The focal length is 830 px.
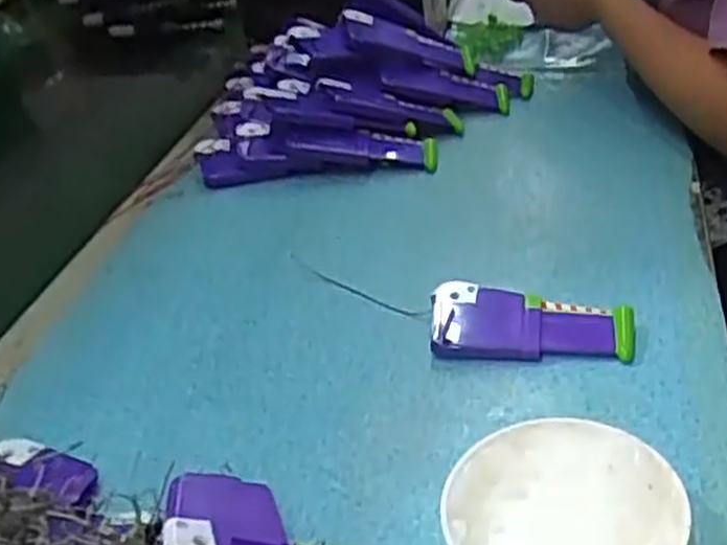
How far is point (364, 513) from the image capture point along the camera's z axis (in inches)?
15.80

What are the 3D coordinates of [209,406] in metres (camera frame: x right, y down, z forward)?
(-0.082, 0.074, 0.480)

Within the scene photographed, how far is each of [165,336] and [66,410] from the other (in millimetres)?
70

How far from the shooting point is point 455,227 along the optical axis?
621mm

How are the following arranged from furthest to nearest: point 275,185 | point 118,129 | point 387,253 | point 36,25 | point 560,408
point 36,25 → point 118,129 → point 275,185 → point 387,253 → point 560,408

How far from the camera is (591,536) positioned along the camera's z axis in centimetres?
34.3

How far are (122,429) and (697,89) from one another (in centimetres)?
48.6

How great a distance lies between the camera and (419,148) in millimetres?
702

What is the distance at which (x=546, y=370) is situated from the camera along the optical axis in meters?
0.463

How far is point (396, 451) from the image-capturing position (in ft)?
1.421

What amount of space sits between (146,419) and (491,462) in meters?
0.197

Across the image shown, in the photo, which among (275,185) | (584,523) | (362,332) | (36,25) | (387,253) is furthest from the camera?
(36,25)

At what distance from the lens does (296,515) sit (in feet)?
1.332

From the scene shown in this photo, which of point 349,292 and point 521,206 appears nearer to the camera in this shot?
point 349,292

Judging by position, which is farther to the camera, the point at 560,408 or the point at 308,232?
the point at 308,232

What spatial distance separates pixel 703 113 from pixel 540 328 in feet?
0.914

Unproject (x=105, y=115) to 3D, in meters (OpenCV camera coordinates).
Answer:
(-0.316, -0.195, 1.145)

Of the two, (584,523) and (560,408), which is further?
(560,408)

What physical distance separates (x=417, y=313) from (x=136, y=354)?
0.166 metres

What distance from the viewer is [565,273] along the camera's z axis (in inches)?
21.04

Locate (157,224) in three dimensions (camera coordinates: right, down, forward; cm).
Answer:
(-14.8, -3.4, 66.0)

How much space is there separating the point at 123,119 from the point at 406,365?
2.478ft

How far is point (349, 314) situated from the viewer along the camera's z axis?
0.535m
